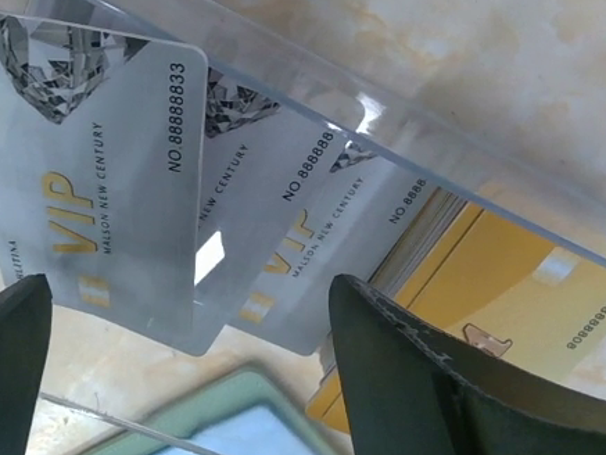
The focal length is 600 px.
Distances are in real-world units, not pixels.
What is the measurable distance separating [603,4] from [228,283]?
0.126m

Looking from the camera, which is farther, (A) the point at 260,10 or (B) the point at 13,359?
(A) the point at 260,10

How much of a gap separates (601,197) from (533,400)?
139mm

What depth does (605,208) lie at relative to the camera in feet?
0.674

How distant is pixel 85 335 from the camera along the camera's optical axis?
20.7cm

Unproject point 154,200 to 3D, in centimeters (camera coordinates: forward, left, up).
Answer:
(12.5, 3.2, 0.6)

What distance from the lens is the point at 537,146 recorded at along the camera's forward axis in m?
0.192

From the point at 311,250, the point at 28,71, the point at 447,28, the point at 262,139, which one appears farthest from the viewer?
the point at 311,250

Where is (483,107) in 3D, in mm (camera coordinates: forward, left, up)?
(183, -51, 35)

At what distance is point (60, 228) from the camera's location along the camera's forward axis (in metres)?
0.136

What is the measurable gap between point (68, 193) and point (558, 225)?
0.120 metres

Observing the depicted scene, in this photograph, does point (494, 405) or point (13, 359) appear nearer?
point (494, 405)

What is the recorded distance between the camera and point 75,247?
0.459ft

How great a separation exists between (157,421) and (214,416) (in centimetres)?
2.3

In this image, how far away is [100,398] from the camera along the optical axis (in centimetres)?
22.2

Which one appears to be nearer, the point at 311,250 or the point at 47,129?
the point at 47,129

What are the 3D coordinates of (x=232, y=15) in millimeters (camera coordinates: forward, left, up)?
(160, 19, 58)

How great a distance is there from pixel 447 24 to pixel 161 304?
4.24 inches

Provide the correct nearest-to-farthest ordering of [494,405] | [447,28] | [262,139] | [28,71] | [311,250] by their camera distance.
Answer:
1. [494,405]
2. [28,71]
3. [262,139]
4. [447,28]
5. [311,250]

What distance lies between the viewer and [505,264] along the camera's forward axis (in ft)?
0.539

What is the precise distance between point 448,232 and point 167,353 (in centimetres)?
11.1

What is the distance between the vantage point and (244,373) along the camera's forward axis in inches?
8.75

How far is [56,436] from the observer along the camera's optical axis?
9.05 inches
